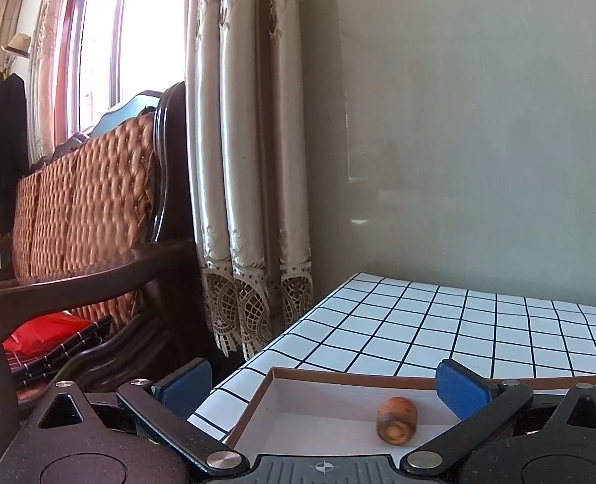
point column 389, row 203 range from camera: 56.1 cm
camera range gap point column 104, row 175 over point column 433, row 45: 28.2 cm
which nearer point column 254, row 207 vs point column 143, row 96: point column 254, row 207
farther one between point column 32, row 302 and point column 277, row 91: point column 277, row 91
